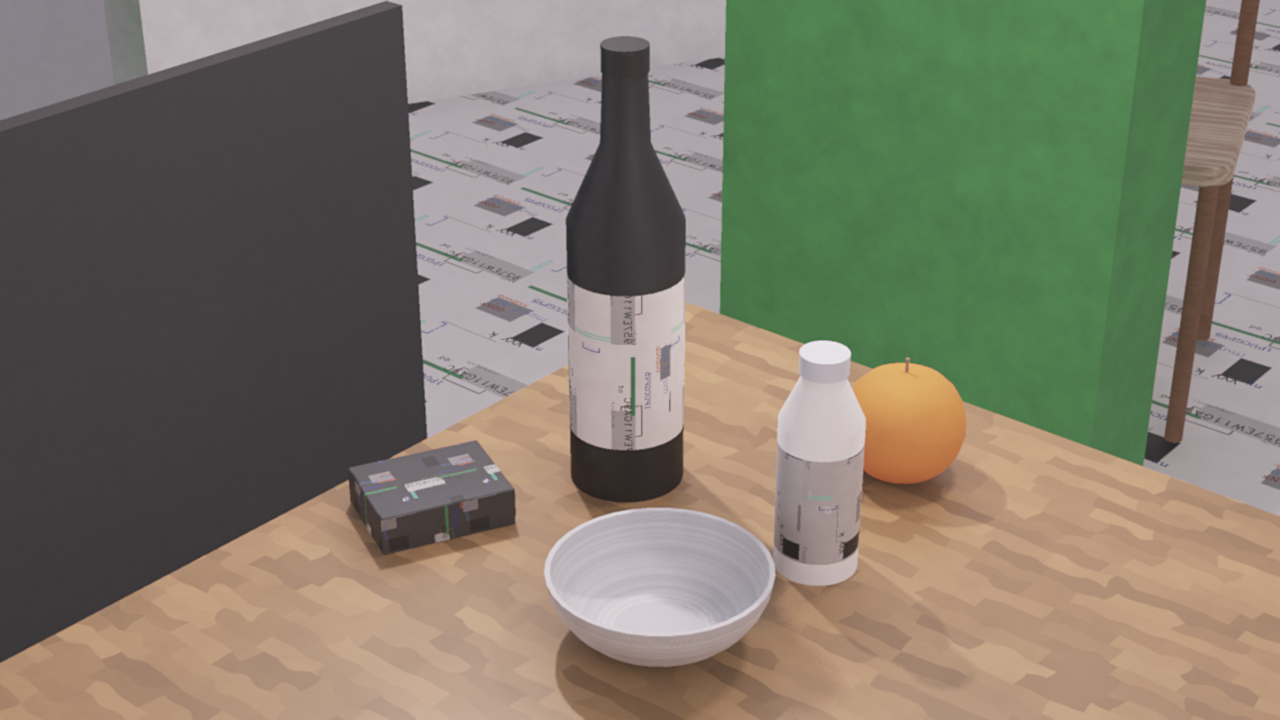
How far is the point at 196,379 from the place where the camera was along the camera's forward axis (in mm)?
1621

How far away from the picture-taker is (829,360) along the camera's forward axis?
115.1 cm

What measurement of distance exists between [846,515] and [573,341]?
0.691 feet

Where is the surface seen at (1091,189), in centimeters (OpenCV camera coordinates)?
(53.4, -20.2, 232.3)

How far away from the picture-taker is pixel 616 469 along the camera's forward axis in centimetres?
127.9

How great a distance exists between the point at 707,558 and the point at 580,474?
14.1 cm

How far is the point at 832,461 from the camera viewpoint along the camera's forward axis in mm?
1164

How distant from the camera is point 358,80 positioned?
166.0 cm

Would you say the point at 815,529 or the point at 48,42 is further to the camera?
the point at 48,42

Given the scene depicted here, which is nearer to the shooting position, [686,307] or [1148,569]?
[1148,569]

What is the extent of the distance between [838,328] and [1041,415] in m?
0.315

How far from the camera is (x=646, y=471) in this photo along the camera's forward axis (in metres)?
1.282

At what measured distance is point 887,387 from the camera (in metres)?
1.278

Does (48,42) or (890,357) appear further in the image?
(890,357)

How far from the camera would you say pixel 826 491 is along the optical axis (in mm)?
1173

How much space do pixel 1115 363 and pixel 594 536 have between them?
140.0 centimetres

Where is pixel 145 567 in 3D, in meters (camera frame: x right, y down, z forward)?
(-0.413, 0.173, 1.640)
